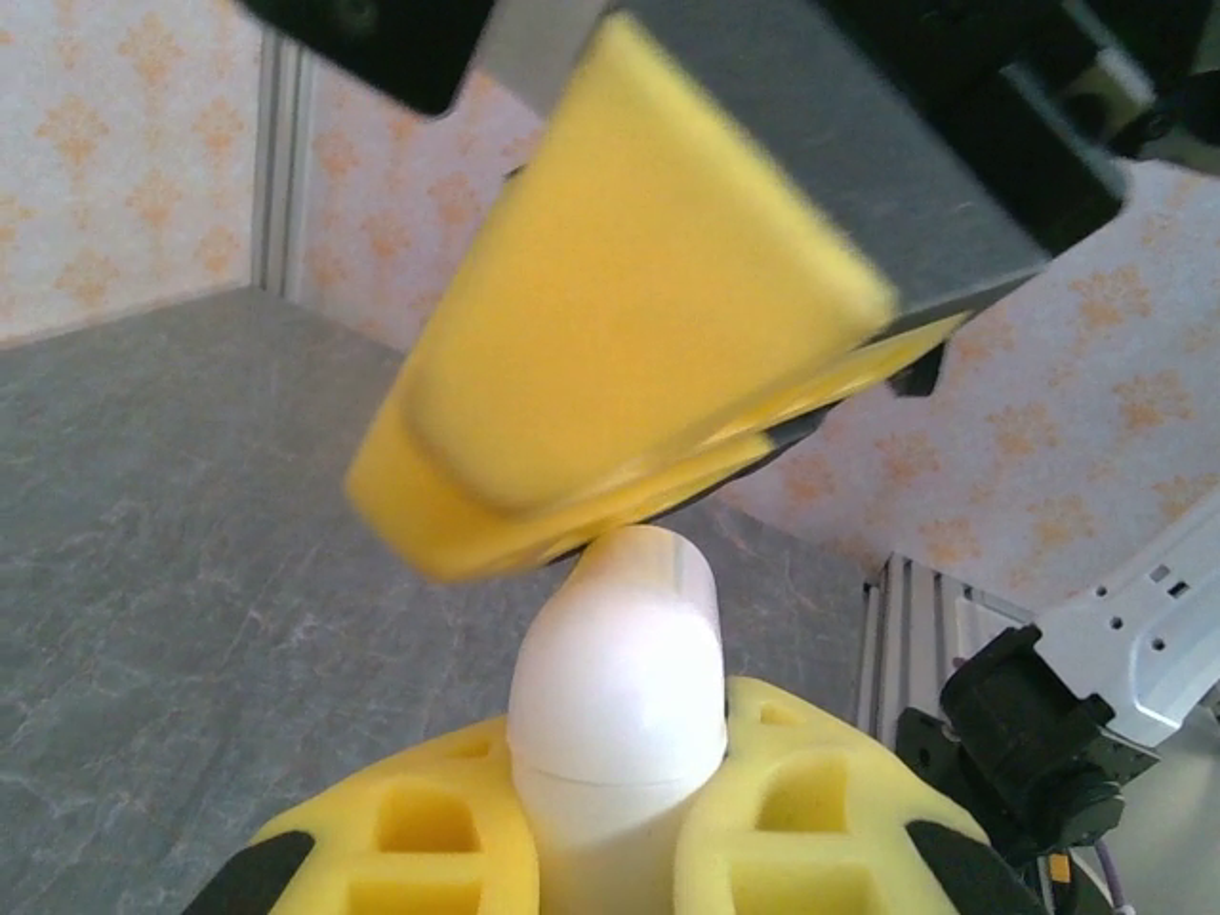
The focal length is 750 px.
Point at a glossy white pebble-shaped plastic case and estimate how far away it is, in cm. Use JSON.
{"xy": [616, 696], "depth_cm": 6.8}
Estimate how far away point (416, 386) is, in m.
0.06
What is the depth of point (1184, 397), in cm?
58.4
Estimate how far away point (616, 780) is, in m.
0.07
